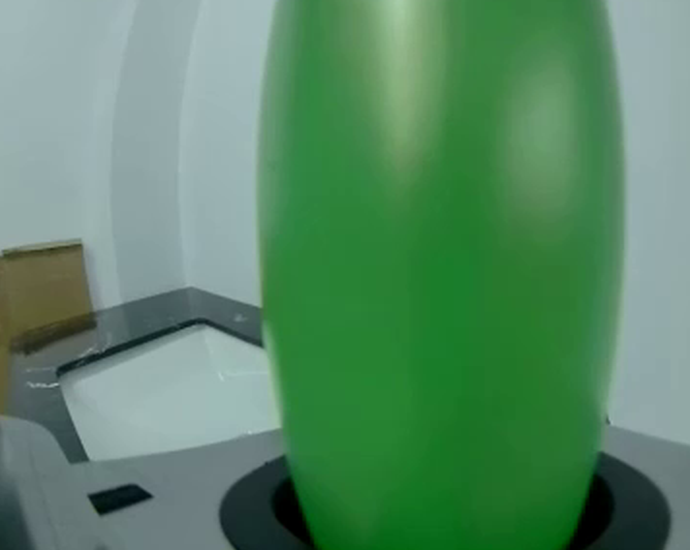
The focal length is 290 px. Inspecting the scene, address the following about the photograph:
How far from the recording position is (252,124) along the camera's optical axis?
608mm

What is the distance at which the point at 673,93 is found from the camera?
0.171 m

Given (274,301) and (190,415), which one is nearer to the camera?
(274,301)

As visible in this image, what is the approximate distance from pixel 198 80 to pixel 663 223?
105.4cm

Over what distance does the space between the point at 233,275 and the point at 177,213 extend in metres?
0.299

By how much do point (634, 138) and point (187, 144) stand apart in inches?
38.76

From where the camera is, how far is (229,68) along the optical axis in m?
0.638

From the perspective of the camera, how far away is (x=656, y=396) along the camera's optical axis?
0.245m

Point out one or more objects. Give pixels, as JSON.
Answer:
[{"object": "green cleaner bottle", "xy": [444, 196]}]

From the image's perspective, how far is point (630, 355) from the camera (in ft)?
0.866

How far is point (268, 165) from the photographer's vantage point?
2.25 inches

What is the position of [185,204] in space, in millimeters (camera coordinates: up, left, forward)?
(187, 453, 820)

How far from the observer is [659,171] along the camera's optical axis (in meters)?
0.206

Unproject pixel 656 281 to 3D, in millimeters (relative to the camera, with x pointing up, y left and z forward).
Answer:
(-14, -382, 231)

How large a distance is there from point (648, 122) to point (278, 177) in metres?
0.433

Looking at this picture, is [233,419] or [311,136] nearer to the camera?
[311,136]

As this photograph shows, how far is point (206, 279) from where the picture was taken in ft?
2.672
